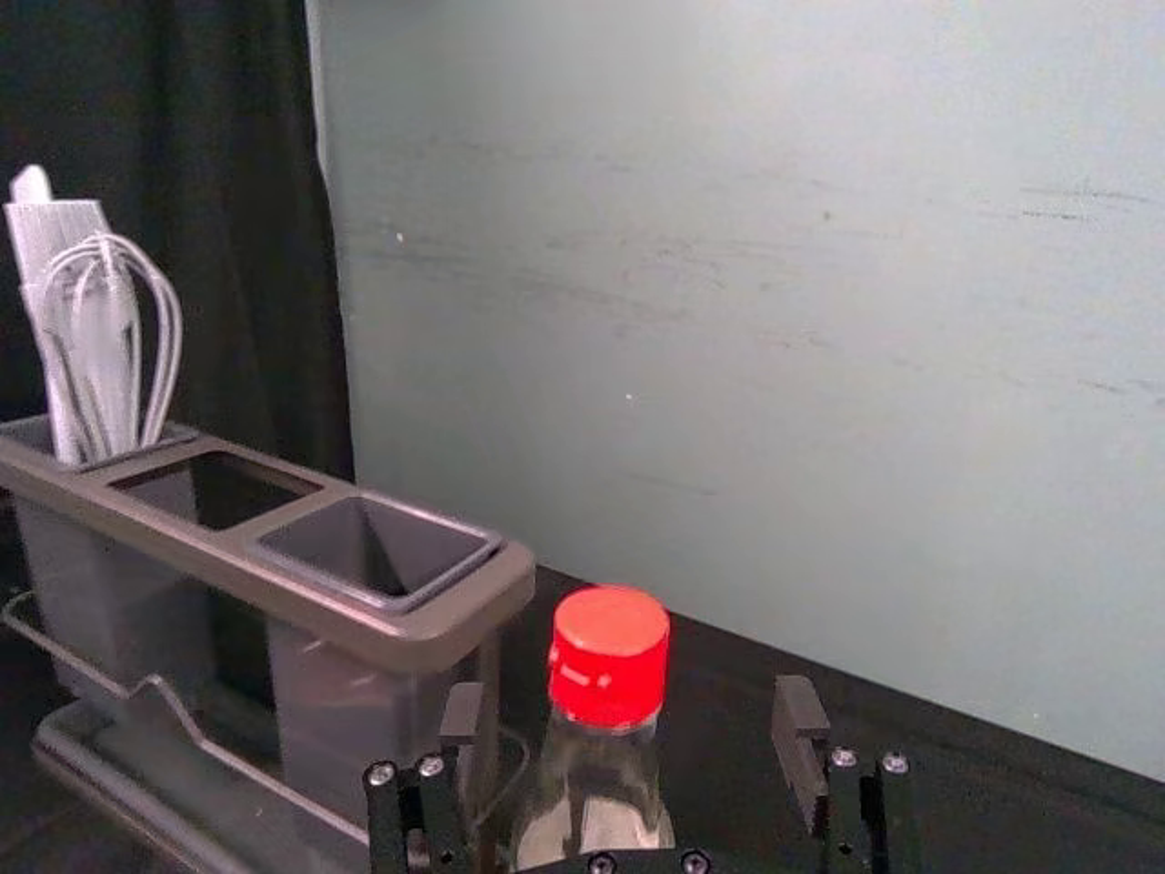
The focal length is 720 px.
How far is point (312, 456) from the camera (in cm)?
97.2
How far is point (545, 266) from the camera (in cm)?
79.0
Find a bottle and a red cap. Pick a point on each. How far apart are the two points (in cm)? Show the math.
Bottle: at (592, 800), depth ≈ 17.8 cm
Red cap: at (608, 650), depth ≈ 16.4 cm
Offset across the image ≈ 4.2 cm
Depth offset = 17.8 − 16.4 = 1.4 cm
Total distance = √(offset across the image² + depth offset²) = √(4.2² + 1.4²) = 4.4 cm
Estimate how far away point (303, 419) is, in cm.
95.3
